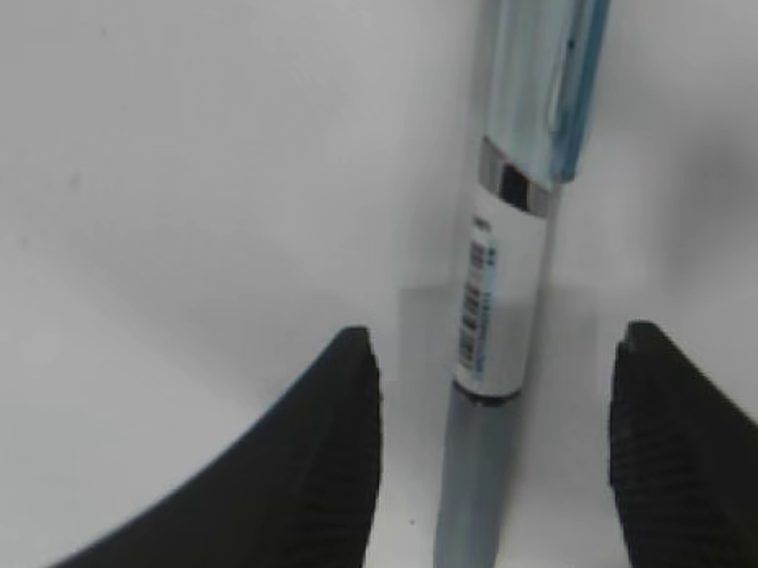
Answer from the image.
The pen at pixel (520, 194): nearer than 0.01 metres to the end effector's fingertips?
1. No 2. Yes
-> 1.
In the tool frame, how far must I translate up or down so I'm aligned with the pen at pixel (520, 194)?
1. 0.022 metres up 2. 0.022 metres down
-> 1.
